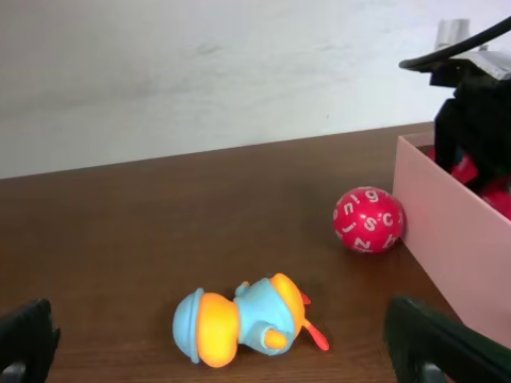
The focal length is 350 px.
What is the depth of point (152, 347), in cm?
28.8
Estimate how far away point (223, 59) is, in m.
0.56
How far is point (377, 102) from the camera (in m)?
0.59
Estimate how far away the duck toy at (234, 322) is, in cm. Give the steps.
Physical size ≈ 10.2 cm
Opposite edges: (172, 332), (305, 311)
Size in pixels = sqrt((305 - 172)^2 + (332 - 311)^2) = 135 px
Distance from the camera = focal length * physical size / size in pixels = 350 * 10.2 / 135 = 26.4 cm
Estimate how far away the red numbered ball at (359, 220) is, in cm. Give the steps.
Physical size ≈ 6.4 cm
Opposite edges: (333, 220), (404, 220)
Size in pixels = 404 - 333 = 71 px
Distance from the camera = focal length * physical size / size in pixels = 350 * 6.4 / 71 = 31.5 cm
